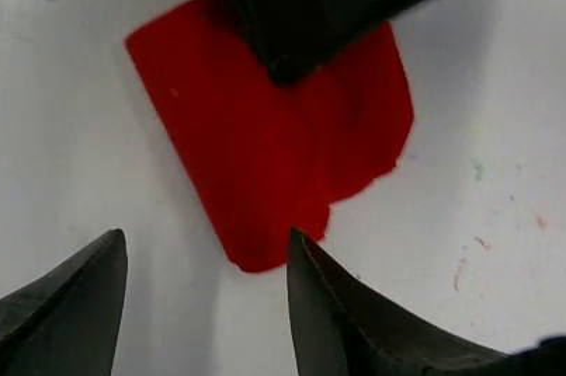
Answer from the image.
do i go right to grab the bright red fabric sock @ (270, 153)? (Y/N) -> Y
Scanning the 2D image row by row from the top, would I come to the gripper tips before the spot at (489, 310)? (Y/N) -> Y
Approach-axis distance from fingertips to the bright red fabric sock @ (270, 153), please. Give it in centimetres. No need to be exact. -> 3
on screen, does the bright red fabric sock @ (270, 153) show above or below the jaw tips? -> above
